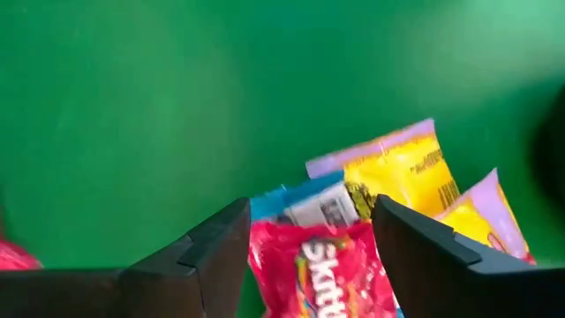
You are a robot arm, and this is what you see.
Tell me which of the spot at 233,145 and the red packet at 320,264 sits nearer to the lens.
The red packet at 320,264.
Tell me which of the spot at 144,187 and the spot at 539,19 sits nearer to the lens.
The spot at 144,187.
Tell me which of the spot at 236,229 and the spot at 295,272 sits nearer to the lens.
The spot at 236,229.
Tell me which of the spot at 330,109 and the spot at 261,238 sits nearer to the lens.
The spot at 261,238.
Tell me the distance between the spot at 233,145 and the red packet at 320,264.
About 7.7 centimeters.
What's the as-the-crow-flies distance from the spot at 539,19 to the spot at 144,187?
About 28.6 centimeters.
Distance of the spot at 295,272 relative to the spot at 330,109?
About 9.3 centimeters.
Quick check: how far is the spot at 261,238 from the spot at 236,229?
About 4.8 centimeters.
